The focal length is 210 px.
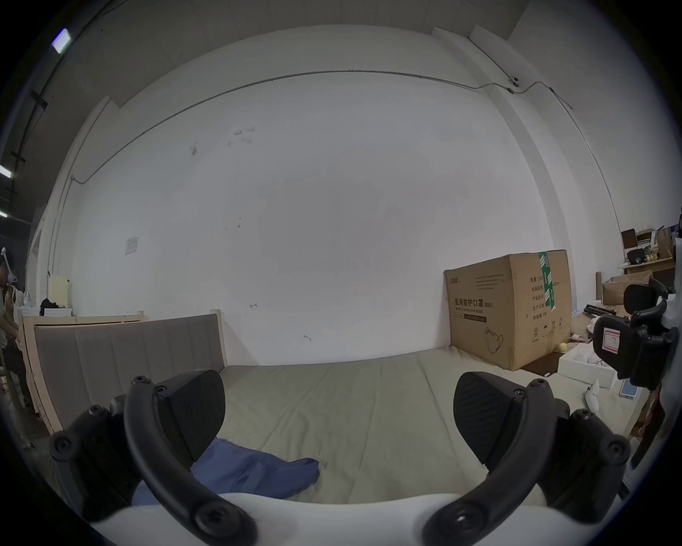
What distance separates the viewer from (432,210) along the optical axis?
1287 millimetres

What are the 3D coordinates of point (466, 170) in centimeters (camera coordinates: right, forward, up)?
(101.2, 132.6, 83.1)

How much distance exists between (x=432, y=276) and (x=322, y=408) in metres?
1.010

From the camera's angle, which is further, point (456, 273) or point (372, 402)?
point (456, 273)

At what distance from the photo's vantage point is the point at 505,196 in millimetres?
1306

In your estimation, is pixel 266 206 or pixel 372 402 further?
pixel 266 206

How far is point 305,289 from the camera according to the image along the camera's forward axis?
1236 mm

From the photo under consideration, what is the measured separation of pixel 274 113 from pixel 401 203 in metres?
1.395

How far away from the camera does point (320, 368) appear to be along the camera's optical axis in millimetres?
1073

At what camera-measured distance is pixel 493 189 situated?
1.310 meters

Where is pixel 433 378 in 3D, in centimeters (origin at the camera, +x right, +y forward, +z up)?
(39.6, 74.6, -45.0)

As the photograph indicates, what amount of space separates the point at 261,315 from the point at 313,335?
1.175 feet

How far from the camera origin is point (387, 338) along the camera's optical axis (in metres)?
1.201

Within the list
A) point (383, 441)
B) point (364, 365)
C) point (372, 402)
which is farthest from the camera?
point (364, 365)

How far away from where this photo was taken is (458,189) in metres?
1.307

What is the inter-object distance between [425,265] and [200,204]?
1716mm

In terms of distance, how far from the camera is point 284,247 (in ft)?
4.151

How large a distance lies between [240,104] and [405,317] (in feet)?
8.023

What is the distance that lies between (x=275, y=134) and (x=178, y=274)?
135.3 centimetres

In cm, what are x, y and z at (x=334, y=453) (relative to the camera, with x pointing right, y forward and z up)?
(-1.5, 38.2, -44.9)

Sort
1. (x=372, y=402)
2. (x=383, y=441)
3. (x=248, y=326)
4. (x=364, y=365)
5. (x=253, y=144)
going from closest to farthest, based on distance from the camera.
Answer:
(x=383, y=441)
(x=372, y=402)
(x=364, y=365)
(x=248, y=326)
(x=253, y=144)

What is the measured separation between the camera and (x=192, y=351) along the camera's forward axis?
2.730 ft

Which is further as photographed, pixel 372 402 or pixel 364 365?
pixel 364 365
